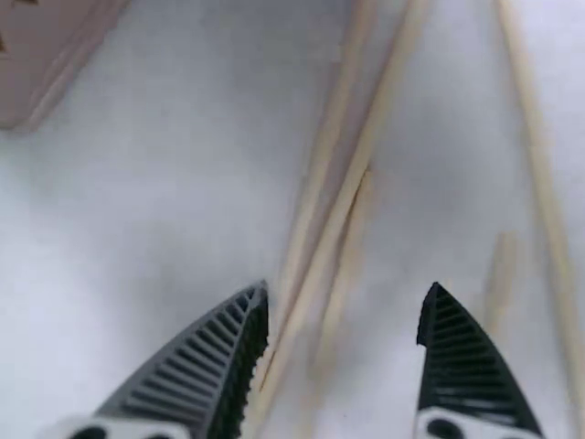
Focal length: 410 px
**Question:** Please report how much more distance separates the camera from point [369, 402] than from point [559, 240].
**Answer:** 0.031 m more distance.

**Question:** Estimate the distance between the camera and point [259, 217].
**Answer:** Roughly 0.155 m from the viewpoint.

**Question:** How far away does point [289, 257] sit from the point where this was shot?
**Answer:** It's about 0.158 m away.

**Question:** At what distance from the camera does point [200, 288] appear?
**Answer:** It's 0.168 m away.

**Question:** What is the depth value of point [35, 178]?
**Answer:** I'd say 0.165 m.

**Question:** Give me the depth of point [443, 273].
**Answer:** Depth: 0.151 m.

**Question:** Estimate how far point [443, 273] lies from point [200, 288] in the physical scene.
**Answer:** roughly 0.094 m

